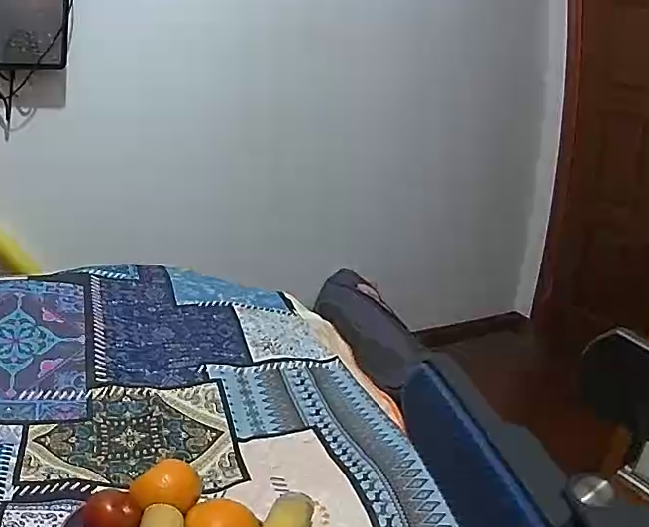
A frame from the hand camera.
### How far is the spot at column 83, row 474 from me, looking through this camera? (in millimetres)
554mm

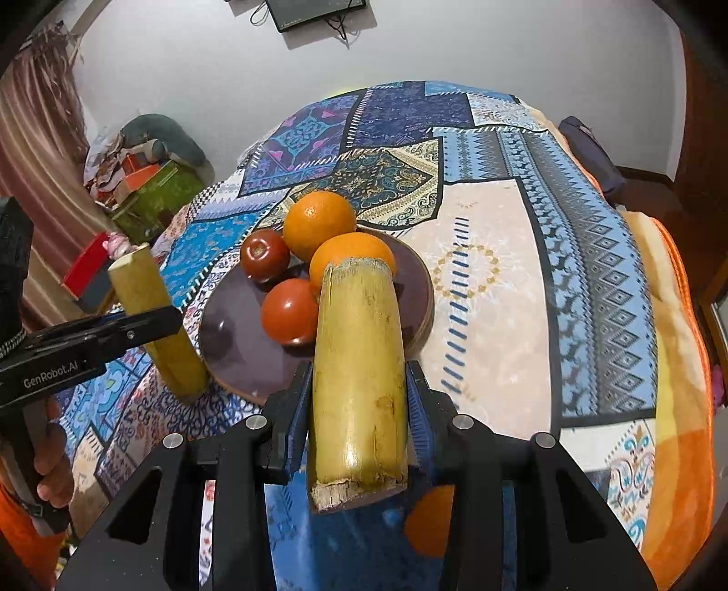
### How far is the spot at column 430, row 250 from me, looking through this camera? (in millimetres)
235mm

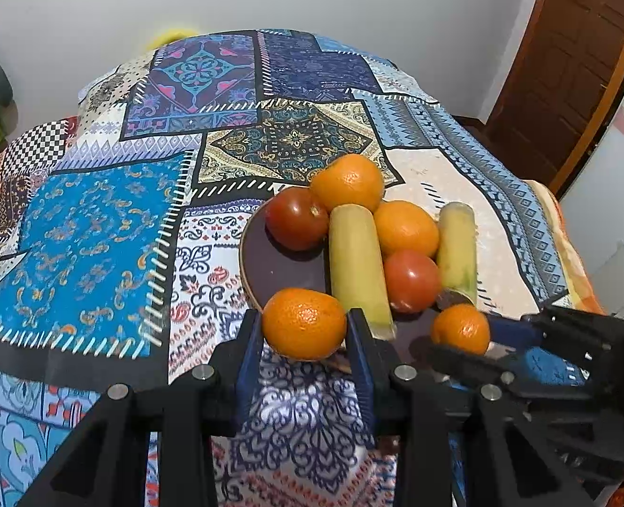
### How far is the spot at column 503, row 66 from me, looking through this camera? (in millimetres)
1446mm

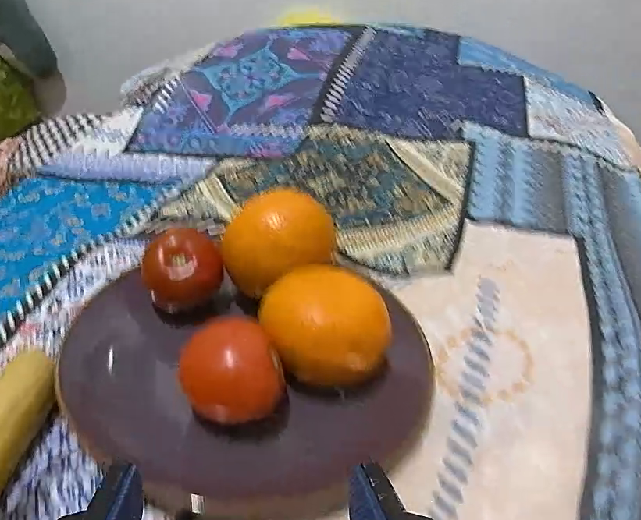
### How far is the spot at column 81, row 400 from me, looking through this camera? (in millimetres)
200mm

